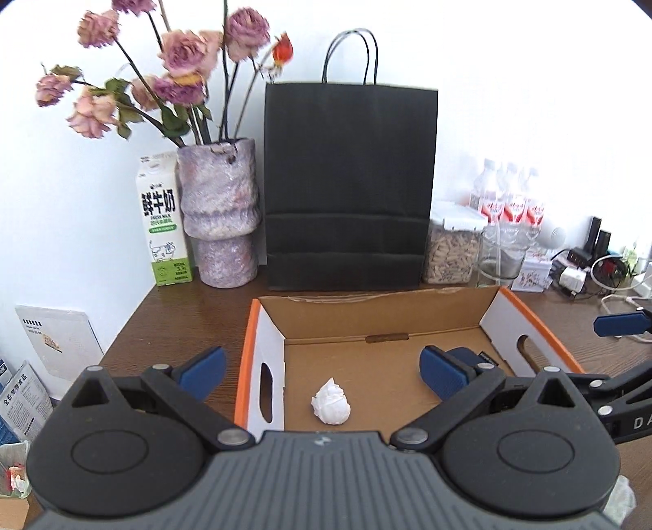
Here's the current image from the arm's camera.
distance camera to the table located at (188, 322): 418 millimetres
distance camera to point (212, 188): 413 millimetres
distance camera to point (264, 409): 245 millimetres
